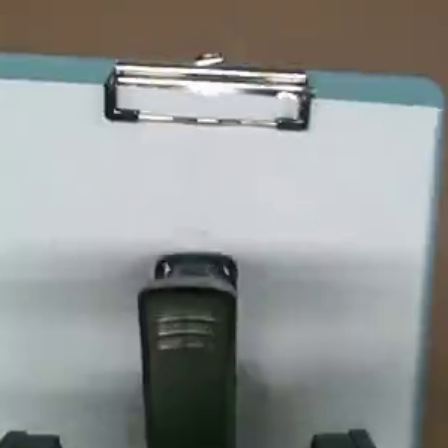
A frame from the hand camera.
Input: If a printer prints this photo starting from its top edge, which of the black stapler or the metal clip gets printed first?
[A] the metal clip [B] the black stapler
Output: A
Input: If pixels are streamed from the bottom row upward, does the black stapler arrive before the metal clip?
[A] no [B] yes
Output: B
